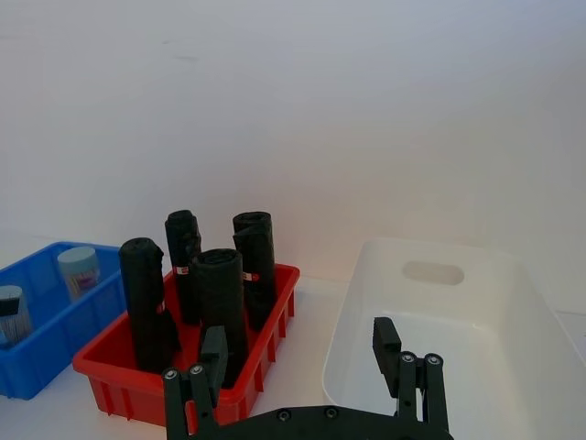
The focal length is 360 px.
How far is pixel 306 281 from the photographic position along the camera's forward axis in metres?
0.62

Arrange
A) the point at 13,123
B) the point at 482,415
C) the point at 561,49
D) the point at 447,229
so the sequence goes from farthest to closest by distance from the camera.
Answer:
1. the point at 13,123
2. the point at 447,229
3. the point at 561,49
4. the point at 482,415

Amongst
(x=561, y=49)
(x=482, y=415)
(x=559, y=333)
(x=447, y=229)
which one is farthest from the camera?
(x=447, y=229)

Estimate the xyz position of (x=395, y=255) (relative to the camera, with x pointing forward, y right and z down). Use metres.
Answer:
(0.497, 0.143, 0.048)

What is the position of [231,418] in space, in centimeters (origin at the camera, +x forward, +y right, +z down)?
(34.2, -5.8, 18.9)

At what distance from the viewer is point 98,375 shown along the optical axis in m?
0.34

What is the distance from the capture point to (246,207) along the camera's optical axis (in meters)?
0.62

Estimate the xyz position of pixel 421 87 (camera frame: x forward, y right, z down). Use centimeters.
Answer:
(46.1, 16.7, -17.1)

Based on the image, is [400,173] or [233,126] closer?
[400,173]

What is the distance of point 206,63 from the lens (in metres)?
0.53

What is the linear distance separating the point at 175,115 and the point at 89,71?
0.547ft

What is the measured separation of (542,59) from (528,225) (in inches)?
8.28

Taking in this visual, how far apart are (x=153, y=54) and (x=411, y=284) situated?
20.29 inches

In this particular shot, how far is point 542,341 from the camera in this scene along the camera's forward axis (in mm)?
352

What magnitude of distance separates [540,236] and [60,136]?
0.81 metres

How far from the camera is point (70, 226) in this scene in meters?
0.76

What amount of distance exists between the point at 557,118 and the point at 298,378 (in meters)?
0.44

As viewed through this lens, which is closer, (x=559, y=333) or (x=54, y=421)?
(x=559, y=333)

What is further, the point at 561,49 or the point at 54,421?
the point at 561,49

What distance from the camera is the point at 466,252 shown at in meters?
0.47

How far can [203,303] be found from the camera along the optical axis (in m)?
0.35

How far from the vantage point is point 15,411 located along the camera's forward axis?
1.247ft

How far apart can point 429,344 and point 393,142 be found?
0.27 m
